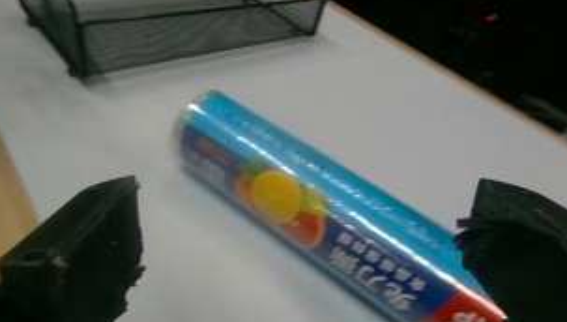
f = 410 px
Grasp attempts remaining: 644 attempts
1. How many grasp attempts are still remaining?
644 attempts
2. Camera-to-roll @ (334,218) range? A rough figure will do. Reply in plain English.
Seen from the camera, the roll @ (334,218) lies at a depth of 9 inches.
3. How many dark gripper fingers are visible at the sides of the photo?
Two
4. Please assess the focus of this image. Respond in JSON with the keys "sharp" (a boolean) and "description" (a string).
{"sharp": false, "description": "The image is somewhat blurred and lacks fine detail."}
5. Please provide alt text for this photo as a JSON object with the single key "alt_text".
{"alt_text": "A blue cylindrical package with a fruit picture lies on a white surface between two dark gripper fingers, with a black mesh container behind it."}
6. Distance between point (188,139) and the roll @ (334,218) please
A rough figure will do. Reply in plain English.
Straight-line distance, point (188,139) to the roll @ (334,218): 4 inches.
